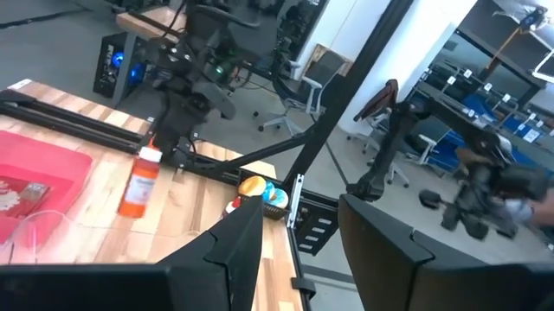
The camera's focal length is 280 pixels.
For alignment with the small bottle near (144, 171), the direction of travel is left.
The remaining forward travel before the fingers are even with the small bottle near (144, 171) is 0.247 m.
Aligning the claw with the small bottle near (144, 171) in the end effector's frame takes 0.190 m left and 0.088 m down.
